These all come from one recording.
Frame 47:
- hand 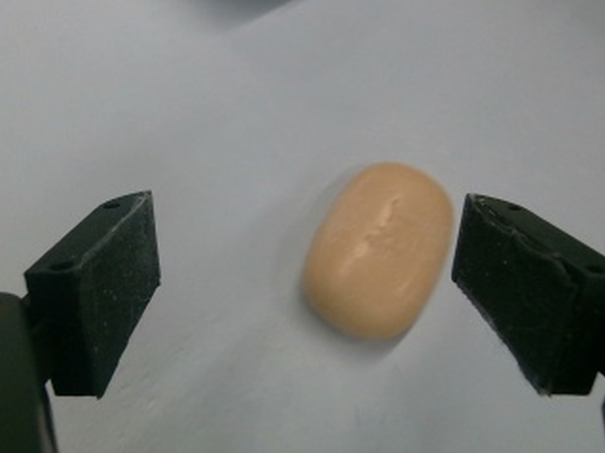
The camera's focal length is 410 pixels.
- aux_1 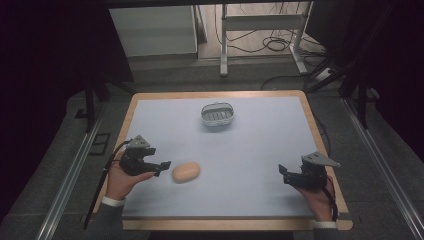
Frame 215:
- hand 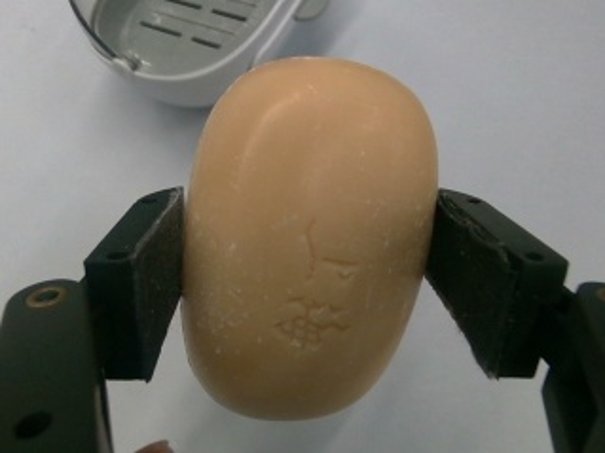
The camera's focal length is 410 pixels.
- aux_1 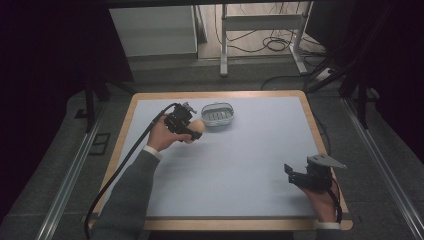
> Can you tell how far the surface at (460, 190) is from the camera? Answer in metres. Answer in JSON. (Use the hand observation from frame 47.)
{"value_m": 0.237}
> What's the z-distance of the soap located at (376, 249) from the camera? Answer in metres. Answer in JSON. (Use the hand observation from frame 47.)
{"value_m": 0.184}
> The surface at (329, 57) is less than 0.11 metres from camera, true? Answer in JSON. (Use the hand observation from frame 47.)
{"value": false}
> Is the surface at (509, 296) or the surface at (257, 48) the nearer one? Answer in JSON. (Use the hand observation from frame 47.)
{"value": "surface at (509, 296)"}
